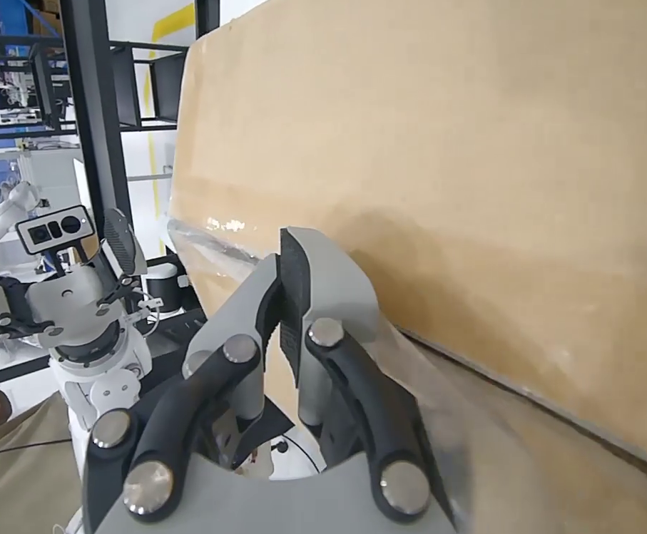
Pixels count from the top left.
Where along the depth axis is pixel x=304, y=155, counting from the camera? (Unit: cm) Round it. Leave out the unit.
14
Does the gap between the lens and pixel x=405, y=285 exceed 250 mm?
nope
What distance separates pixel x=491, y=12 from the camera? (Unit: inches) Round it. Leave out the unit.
3
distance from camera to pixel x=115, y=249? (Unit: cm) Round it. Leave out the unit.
26
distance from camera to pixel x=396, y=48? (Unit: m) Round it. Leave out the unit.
0.10
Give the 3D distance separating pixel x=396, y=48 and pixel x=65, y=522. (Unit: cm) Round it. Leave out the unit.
84
